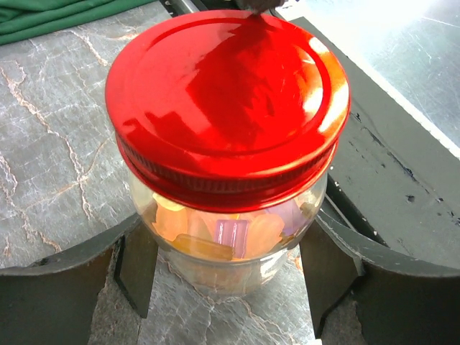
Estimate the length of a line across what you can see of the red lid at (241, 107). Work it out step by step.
True size ≈ 5.8 cm
Edge pixels: (116, 133), (348, 86)
Apparent size = √((348 − 116)² + (133 − 86)²) = 237 px
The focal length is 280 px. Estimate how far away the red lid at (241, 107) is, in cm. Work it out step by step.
Depth = focal length × true size / apparent size = 280 × 5.8 / 237 = 6.9 cm
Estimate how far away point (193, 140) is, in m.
0.062
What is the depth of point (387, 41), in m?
0.317
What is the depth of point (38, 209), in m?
0.179
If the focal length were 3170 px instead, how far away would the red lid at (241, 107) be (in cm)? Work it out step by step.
Depth = focal length × true size / apparent size = 3170 × 5.8 / 237 = 77.6 cm
